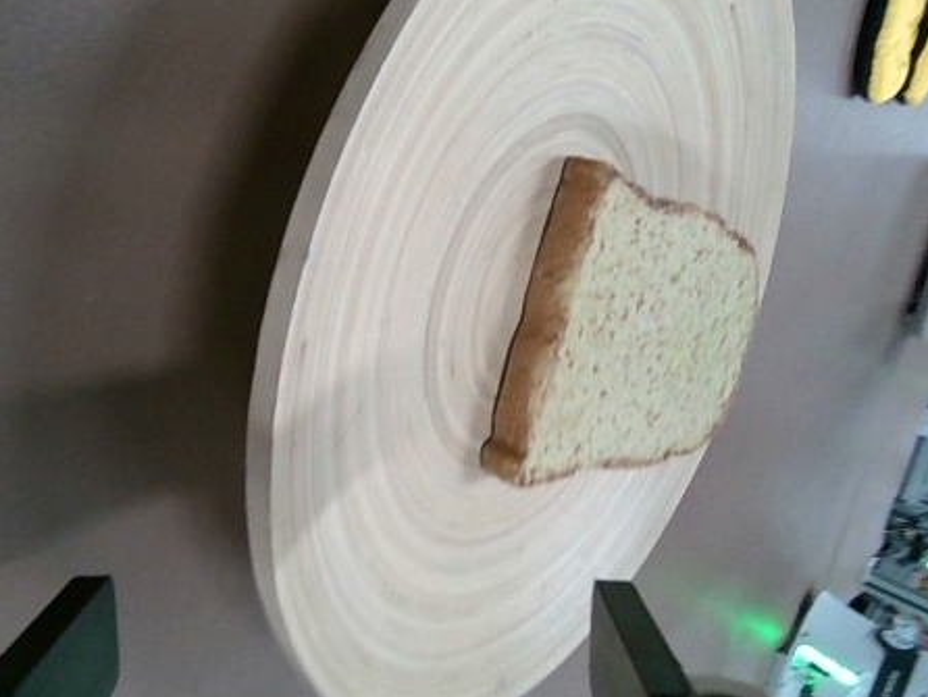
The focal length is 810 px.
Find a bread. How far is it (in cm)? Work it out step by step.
Location: (639, 308)
Edges: (595, 466), (669, 202)
Size in pixels = √((669 - 595)² + (466 - 202)²) = 274 px
True size ≈ 10.7 cm
Depth = focal length × true size / size in pixels = 810 × 10.7 / 274 = 31.6 cm
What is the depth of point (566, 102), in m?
0.269
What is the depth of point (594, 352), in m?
0.299
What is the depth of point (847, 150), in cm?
60.2
